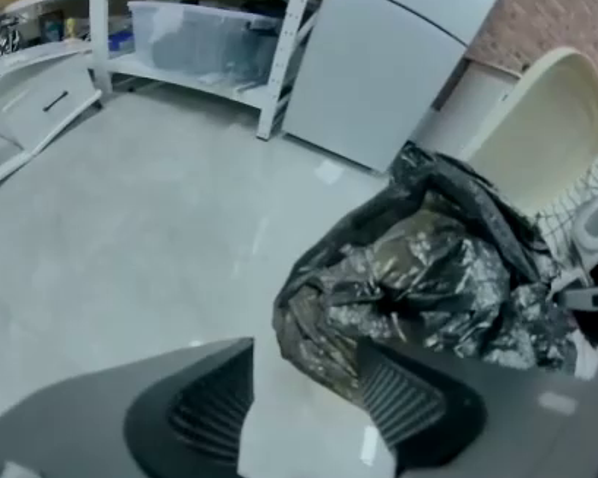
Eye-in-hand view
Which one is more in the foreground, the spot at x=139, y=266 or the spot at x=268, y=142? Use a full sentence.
When the spot at x=139, y=266 and the spot at x=268, y=142 are compared by distance to the camera, the closer is the spot at x=139, y=266.

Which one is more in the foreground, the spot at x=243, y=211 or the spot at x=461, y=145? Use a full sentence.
When the spot at x=243, y=211 and the spot at x=461, y=145 are compared by distance to the camera, the closer is the spot at x=243, y=211.

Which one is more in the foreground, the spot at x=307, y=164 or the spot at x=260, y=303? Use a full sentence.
When the spot at x=307, y=164 and the spot at x=260, y=303 are compared by distance to the camera, the closer is the spot at x=260, y=303.

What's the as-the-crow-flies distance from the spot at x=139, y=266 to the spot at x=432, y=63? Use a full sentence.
The Euclidean distance from the spot at x=139, y=266 to the spot at x=432, y=63 measures 1160 millimeters.

